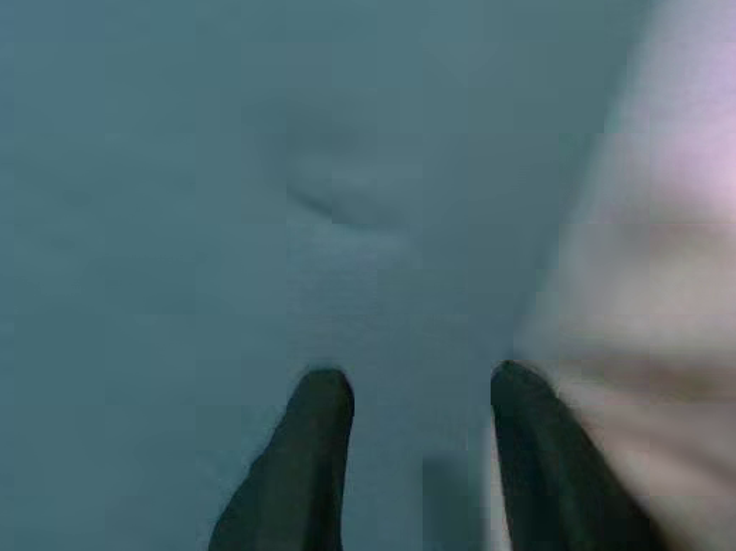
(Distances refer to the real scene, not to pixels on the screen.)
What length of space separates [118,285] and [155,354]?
0.019 metres

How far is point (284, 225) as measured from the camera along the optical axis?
0.530 feet

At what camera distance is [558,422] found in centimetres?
8.0

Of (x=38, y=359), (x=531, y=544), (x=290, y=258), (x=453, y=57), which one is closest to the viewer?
(x=531, y=544)

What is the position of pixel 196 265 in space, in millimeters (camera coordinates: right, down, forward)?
(-44, -3, 150)

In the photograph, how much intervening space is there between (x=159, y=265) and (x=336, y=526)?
0.304 feet

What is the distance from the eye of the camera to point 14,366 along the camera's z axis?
0.424ft

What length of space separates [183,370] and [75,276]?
3.4 centimetres

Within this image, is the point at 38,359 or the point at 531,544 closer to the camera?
the point at 531,544

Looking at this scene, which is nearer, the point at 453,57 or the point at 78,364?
the point at 78,364

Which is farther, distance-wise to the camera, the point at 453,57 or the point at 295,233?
the point at 453,57

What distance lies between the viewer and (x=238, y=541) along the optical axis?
6.4 cm

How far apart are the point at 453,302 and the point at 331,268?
0.129 feet

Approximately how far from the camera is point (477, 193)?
18.8cm

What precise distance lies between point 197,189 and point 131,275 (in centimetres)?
2.9

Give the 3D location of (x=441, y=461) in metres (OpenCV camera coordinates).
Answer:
(0.021, 0.052, 0.159)

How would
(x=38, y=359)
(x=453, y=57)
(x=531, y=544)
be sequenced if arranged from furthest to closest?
1. (x=453, y=57)
2. (x=38, y=359)
3. (x=531, y=544)

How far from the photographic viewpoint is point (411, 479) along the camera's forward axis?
6.07 inches

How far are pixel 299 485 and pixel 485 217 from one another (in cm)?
13.3

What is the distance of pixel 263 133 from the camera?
0.165 meters

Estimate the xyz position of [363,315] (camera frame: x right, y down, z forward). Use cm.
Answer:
(-0.1, 1.1, 16.4)

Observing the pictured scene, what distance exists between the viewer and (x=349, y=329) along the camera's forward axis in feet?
0.529

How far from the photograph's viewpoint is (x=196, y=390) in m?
0.141
